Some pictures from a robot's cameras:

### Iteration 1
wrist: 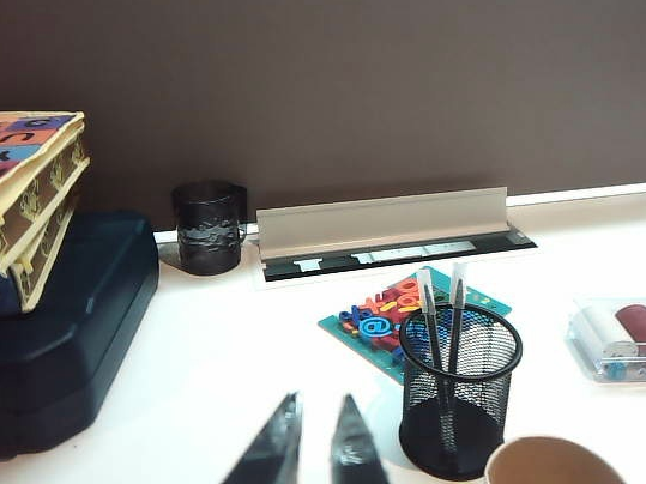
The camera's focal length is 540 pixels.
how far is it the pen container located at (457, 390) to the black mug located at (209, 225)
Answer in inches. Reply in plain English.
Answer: Around 15.4 inches, point to point.

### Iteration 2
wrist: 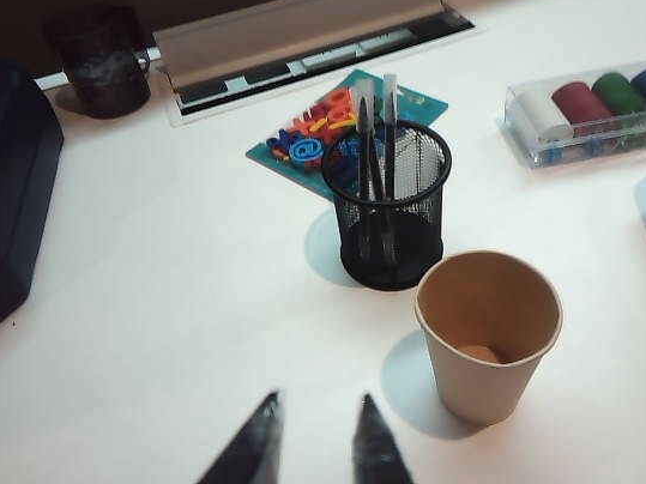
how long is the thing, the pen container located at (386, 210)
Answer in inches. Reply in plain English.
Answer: Probably 4.8 inches.
